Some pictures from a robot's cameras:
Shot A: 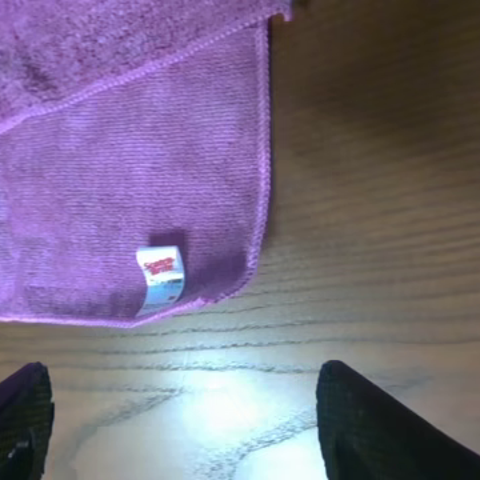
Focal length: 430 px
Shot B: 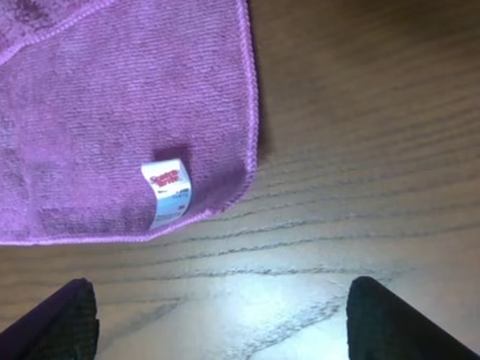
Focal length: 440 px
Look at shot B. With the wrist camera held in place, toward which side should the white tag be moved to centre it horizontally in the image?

right

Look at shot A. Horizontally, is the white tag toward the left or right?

left

